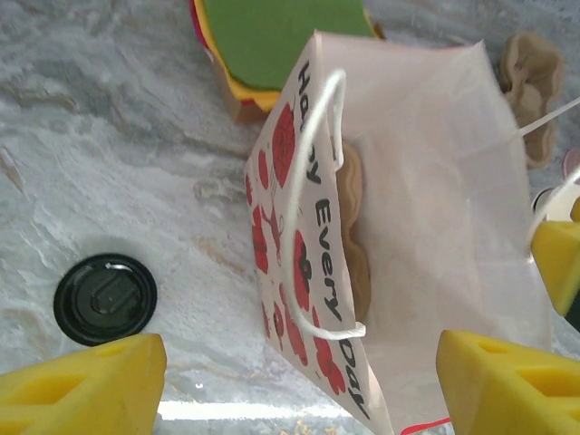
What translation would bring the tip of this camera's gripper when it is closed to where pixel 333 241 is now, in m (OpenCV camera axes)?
(0.018, -0.024, 0.082)

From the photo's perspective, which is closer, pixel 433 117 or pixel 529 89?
pixel 433 117

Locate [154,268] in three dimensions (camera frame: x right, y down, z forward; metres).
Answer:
(-0.152, 0.055, 0.386)

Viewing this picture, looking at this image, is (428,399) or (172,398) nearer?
(428,399)

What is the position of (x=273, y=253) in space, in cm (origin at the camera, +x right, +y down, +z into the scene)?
(-1.8, 3.0, 30.4)

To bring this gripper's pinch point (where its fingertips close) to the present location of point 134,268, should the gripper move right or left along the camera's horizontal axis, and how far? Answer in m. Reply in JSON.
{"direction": "left", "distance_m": 0.161}

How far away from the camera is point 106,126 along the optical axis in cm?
39.0

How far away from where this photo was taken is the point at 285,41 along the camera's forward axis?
406 mm

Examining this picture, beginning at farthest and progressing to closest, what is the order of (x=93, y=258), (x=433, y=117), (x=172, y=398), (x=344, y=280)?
(x=172, y=398) > (x=93, y=258) > (x=433, y=117) > (x=344, y=280)

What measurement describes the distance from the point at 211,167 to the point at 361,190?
0.577ft

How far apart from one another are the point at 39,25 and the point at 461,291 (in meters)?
0.500

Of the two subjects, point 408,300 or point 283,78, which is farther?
point 283,78

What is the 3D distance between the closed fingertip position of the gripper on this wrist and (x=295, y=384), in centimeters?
36.0

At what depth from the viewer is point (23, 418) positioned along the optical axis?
2.25 inches

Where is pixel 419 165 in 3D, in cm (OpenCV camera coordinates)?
(10.7, -4.5, 30.5)

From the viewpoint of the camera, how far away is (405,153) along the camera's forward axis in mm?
314

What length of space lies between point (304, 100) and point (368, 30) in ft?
1.045

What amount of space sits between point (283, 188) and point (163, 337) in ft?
0.797

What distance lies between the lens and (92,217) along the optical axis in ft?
1.228

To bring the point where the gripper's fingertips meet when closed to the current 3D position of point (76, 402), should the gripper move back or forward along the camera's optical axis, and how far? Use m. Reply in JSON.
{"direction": "back", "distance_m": 0.033}

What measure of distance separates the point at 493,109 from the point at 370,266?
0.221m

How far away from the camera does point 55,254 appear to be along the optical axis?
14.16 inches

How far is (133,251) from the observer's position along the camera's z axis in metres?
0.382

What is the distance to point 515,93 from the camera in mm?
519

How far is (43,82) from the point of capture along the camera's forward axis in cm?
37.7

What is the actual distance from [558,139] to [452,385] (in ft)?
2.251

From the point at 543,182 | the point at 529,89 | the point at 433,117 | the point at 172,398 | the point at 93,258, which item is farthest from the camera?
the point at 543,182
